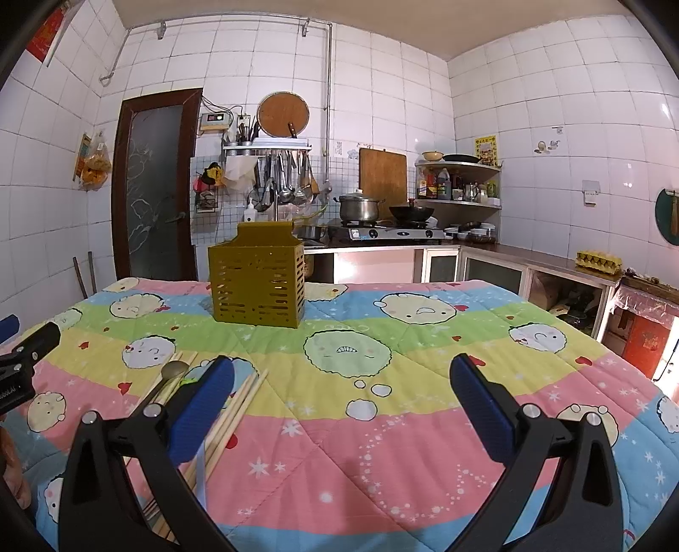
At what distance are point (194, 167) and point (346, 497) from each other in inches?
72.32

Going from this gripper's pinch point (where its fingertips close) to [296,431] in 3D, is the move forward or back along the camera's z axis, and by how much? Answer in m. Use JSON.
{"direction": "forward", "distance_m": 0.068}

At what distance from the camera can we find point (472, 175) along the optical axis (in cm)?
189.6

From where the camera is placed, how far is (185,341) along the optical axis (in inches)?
13.24

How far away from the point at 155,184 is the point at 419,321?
71.12 inches

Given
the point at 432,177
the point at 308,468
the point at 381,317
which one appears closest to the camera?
the point at 308,468

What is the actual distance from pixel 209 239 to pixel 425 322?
1.577 metres

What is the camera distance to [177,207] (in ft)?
4.756

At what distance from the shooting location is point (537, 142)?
135.2 centimetres

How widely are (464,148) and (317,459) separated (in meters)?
2.642

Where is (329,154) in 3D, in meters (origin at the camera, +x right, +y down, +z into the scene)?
(-0.078, -0.895, 1.735)

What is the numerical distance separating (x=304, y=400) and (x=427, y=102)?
260.7cm

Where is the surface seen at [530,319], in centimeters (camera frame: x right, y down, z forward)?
(32.9, 7.1, 36.3)

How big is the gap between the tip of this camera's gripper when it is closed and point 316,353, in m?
0.208

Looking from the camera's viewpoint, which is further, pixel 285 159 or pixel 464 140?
pixel 464 140

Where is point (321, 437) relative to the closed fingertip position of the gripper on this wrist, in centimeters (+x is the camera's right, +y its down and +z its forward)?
(-1.7, 9.7, 6.1)

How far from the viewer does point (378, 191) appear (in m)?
1.929

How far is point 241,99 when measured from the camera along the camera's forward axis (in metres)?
1.404

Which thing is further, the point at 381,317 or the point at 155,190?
the point at 155,190

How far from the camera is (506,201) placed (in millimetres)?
1767

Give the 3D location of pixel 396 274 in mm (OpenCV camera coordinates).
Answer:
(342, -26, 1569)

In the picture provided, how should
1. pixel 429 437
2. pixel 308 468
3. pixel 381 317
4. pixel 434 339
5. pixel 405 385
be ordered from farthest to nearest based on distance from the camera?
pixel 381 317
pixel 434 339
pixel 405 385
pixel 429 437
pixel 308 468

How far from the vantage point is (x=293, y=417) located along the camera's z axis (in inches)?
8.45

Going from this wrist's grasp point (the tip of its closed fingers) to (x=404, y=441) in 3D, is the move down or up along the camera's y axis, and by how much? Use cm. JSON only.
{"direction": "down", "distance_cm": 9.8}

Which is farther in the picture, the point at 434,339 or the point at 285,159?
the point at 285,159

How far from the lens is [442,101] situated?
2006 mm

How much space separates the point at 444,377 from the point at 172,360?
0.343 meters
